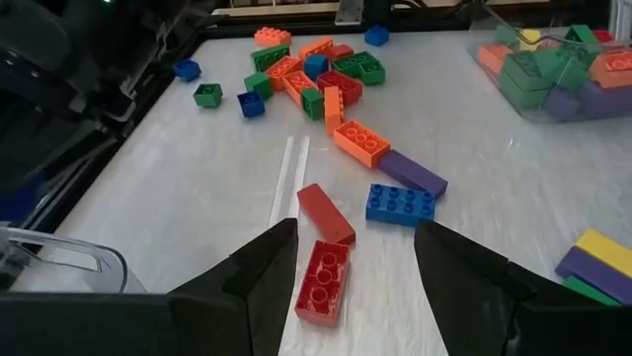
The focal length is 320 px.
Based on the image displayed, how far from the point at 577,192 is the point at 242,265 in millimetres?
375

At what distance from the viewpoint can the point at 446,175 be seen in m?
0.354

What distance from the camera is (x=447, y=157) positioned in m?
0.373

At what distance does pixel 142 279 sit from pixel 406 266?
0.247 metres

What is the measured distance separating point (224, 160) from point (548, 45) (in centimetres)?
40.6

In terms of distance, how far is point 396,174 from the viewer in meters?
0.346

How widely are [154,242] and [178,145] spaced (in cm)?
15.4

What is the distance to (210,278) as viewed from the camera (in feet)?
0.221

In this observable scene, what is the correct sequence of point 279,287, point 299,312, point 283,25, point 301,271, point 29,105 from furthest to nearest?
point 283,25
point 301,271
point 299,312
point 29,105
point 279,287

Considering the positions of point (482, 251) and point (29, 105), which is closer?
point (482, 251)

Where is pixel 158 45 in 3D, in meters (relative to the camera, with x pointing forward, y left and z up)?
(0.214, 0.108, 0.092)

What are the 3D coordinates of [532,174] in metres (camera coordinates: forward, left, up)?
(0.344, -0.232, 0.008)

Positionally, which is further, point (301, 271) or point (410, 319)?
point (301, 271)

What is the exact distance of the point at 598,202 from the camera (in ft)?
1.026

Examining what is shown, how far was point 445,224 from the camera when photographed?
0.311 metres

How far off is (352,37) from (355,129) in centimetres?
30.5

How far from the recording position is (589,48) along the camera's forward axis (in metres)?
0.343

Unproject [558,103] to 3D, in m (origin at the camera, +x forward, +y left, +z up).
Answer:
(0.384, -0.291, 0.095)

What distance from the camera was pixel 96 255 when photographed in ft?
0.679

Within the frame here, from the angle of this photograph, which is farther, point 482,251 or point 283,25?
point 283,25

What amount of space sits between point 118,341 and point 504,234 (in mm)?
328

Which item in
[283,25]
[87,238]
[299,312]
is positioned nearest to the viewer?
[299,312]

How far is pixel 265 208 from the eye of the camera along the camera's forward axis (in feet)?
1.138
